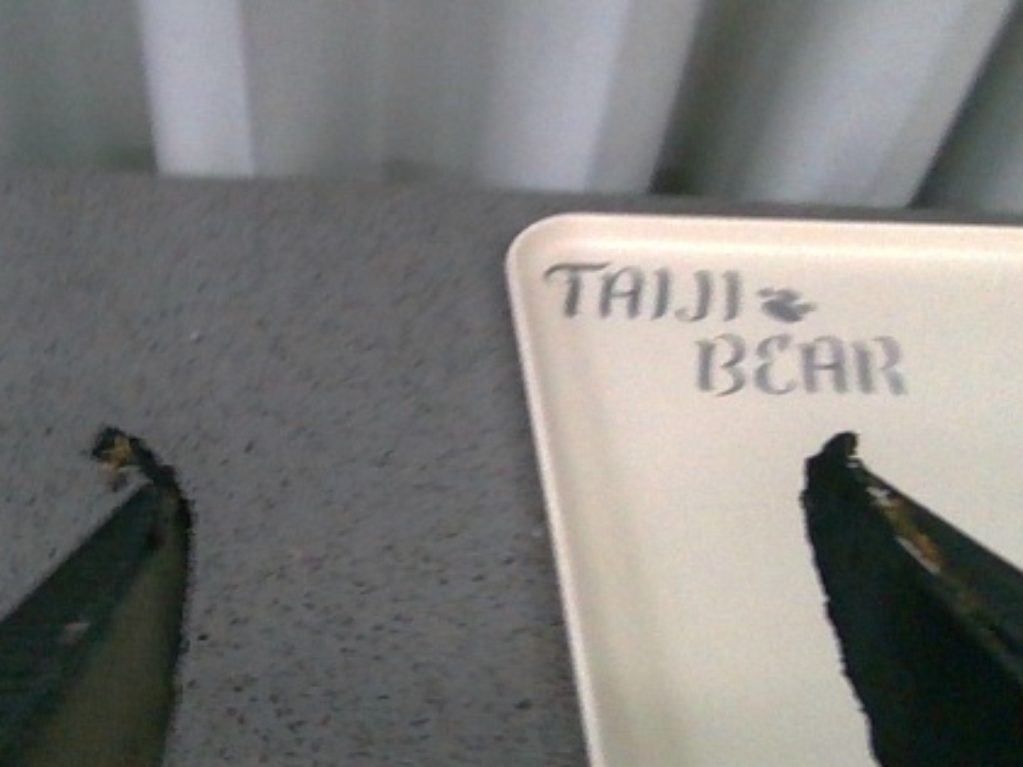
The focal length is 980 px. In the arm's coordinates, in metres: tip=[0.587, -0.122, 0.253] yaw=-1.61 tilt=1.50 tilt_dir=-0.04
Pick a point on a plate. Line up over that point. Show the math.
Plate: pixel (695, 346)
Going straight down, the gripper lands: below the image
Offset right in the image ≈ 0.130 m
Offset up in the image ≈ 0.244 m
Image right, in the arm's axes = (cos(yaw), sin(yaw)) = (cos(-1.61), sin(-1.61)) = (-0.039, -0.999)
Image up, in the arm's axes = (-sin(yaw), cos(yaw)) = (0.999, -0.039)
Move = offset right · image right + offset up · image up = 0.130 · (-0.039, -0.999) + 0.244 · (0.999, -0.039) = (0.239, -0.139) m
New position = tip + move = (0.587, -0.122) + (0.239, -0.139) = (0.826, -0.261) m
Distance to move = √(0.239² + (-0.139)²) = 0.276 m
Lined up before moving (within 0.02 m)? 0.276 ≥ 0.02, so no
